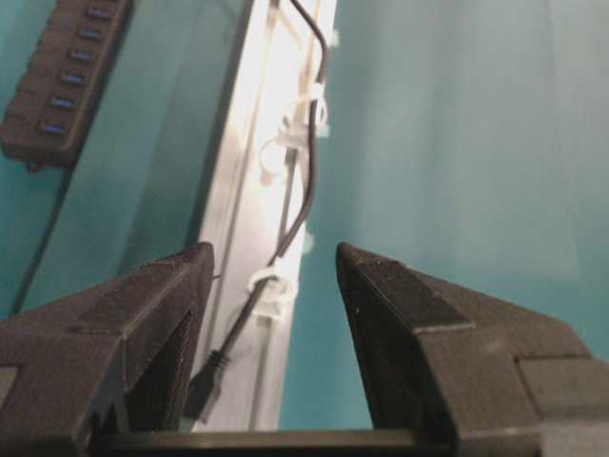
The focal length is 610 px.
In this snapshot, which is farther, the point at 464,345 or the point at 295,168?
the point at 295,168

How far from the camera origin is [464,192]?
421mm

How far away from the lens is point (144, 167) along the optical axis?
38.7 cm

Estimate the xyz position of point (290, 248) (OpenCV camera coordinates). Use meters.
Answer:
(-0.001, 0.013, 0.358)

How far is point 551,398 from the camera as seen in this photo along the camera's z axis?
0.070 meters

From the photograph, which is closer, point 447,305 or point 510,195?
point 447,305

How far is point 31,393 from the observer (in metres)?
0.072

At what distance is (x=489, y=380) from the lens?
0.243 feet

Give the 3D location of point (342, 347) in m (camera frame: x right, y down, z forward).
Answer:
(0.029, 0.071, 0.353)

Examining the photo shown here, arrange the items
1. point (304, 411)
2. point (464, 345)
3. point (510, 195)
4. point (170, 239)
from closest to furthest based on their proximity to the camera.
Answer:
point (464, 345)
point (304, 411)
point (170, 239)
point (510, 195)

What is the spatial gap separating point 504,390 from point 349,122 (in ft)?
1.233

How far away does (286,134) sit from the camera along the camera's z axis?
0.382 metres

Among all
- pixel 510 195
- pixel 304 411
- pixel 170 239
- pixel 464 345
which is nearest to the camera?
pixel 464 345

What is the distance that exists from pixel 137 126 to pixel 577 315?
31.2 cm

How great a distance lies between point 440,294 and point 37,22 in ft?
1.395

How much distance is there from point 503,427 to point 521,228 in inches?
14.68

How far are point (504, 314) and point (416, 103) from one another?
0.385 metres

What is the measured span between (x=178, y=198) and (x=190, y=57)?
0.120 metres

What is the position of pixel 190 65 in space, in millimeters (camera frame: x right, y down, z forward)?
(-73, -116, 436)

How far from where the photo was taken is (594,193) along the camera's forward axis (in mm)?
439

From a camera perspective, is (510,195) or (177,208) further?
(510,195)

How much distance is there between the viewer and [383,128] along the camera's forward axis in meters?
0.438

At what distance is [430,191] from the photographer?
16.42 inches
